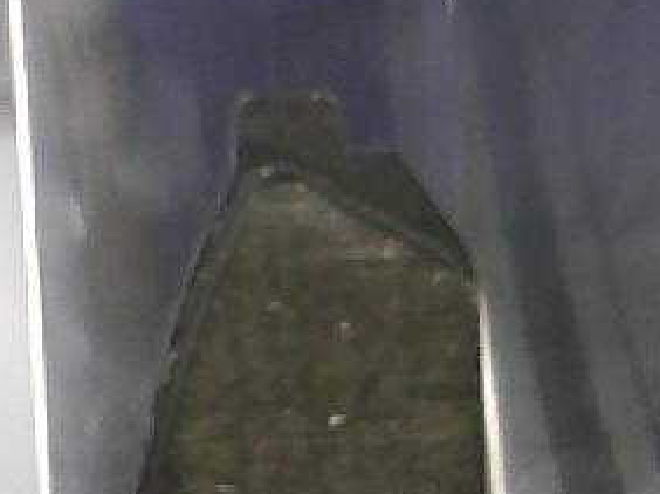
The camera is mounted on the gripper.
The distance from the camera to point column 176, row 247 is 0.311m.
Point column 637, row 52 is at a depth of 0.334m.
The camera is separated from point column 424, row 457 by 0.114m.
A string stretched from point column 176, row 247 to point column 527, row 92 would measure 0.108m.
